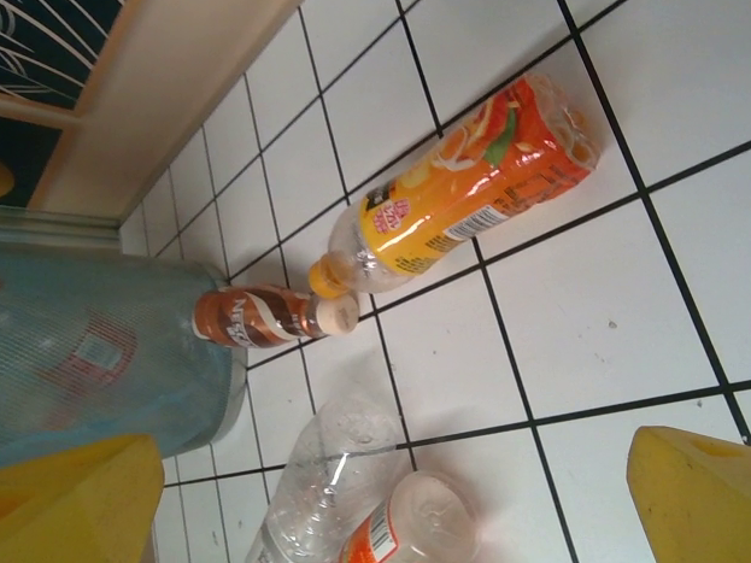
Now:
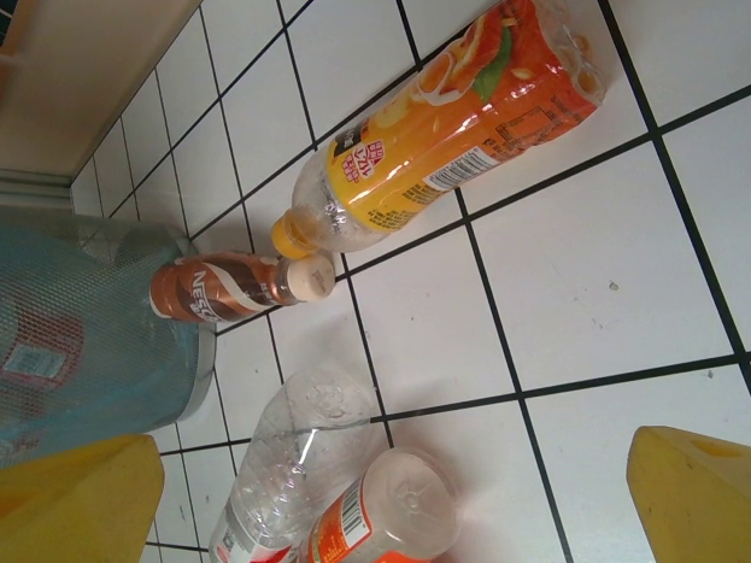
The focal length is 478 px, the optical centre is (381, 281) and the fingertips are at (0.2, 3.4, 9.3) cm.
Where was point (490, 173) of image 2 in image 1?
[501, 226]
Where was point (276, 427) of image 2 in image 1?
[311, 451]
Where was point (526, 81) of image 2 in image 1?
[528, 153]
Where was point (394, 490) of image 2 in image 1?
[418, 509]
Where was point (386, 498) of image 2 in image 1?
[411, 516]
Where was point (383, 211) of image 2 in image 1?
[409, 258]
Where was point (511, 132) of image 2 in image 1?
[518, 193]
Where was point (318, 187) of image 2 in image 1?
[352, 237]
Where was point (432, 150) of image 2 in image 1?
[450, 207]
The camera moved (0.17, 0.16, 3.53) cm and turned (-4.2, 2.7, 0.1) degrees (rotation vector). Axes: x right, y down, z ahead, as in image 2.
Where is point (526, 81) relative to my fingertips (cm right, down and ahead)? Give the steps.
Match in image 1: (528, 153)
Lens distortion: small
Without the rotation = (528, 153) rotated by (4.2, -2.7, -0.1) degrees = (506, 116)
Disparity in y = 116 − 81 = 35 px
Pixels from centre = 116 − 281 = -165 px
Depth = (focal length × move down − pixels from centre × move ahead) / disparity = (478 × 0.16 − (-165) × 3.53) / 35 = (76.48 − (-582.45)) / 35 = 658.93 / 35 = 18.8 cm
Right of the camera = (x − centre x) × depth / focal length = (526 − 381) × 18.8 / 478 = 5.7 cm
Down from the camera = (y − centre y) × depth / focal length = (81 − 281) × 18.8 / 478 = -7.9 cm
Offset = (right, down, depth) − fingertips = (5.7, -7.9, 18.8) − (0.2, 3.4, 9.3) = (5.5, -11.3, 9.5) cm
Is that point where the fingertips would close? no
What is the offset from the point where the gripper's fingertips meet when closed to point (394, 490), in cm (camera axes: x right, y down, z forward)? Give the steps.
Match in image 1: (418, 509)
Lens distortion: small
Without the rotation = (418, 509) rotated by (4.2, -2.7, -0.1) degrees = (395, 467)
Disparity in y = 467 − 490 = -23 px
Pixels from centre = 467 − 281 = 186 px
Depth = (focal length × move down − pixels from centre × move ahead) / disparity = (478 × 0.16 − 186 × 3.53) / (-23) = (76.48 − 656.58) / (-23) = -580.1 / (-23) = 25.2 cm
Right of the camera = (x − centre x) × depth / focal length = (394 − 381) × 25.2 / 478 = 0.7 cm
Down from the camera = (y − centre y) × depth / focal length = (490 − 281) × 25.2 / 478 = 11.0 cm
Offset = (right, down, depth) − fingertips = (0.7, 11.0, 25.2) − (0.2, 3.4, 9.3) = (0.5, 7.6, 15.9) cm
Is that point where the fingertips would close? no
